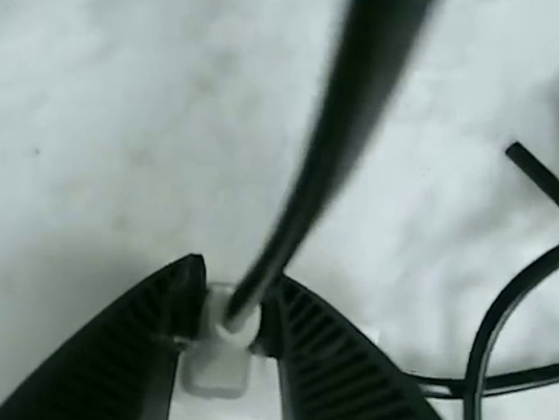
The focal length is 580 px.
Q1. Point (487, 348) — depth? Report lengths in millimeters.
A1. About 152 mm from the camera.

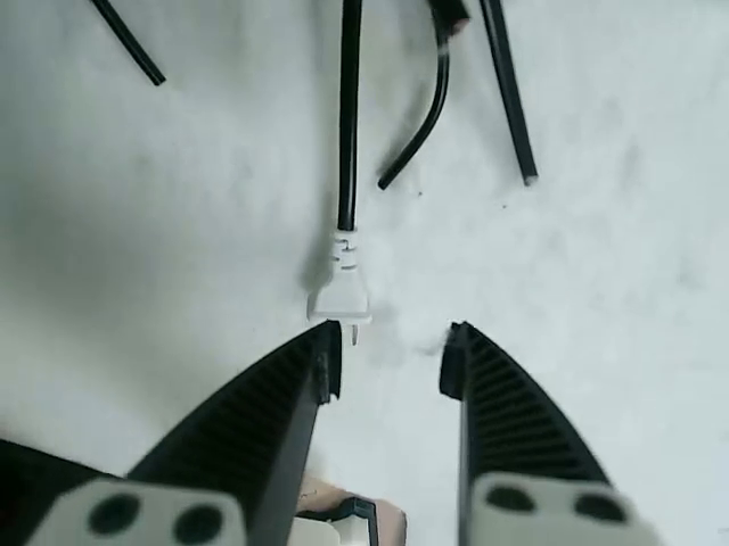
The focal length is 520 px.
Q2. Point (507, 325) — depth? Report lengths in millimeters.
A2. About 199 mm from the camera.

